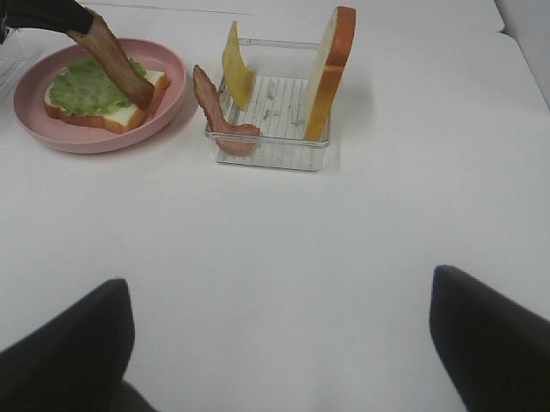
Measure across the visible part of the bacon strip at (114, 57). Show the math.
Physical size ≈ 10.5 cm
Edge pixels: (89, 31), (152, 96)
Apparent size = √((152 − 89)² + (96 − 31)²) = 91 px
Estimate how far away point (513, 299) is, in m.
0.380
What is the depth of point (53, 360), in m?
0.081
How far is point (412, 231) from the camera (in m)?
0.426
